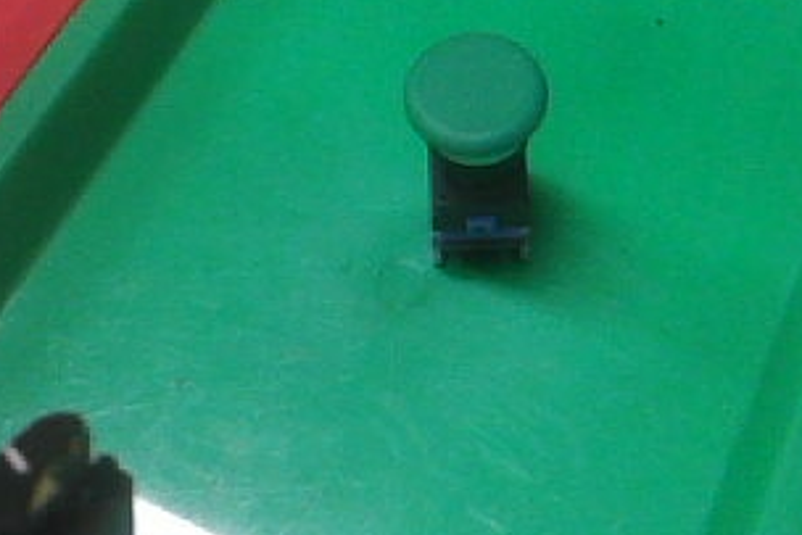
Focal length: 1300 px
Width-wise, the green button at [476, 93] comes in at 3.6 cm.
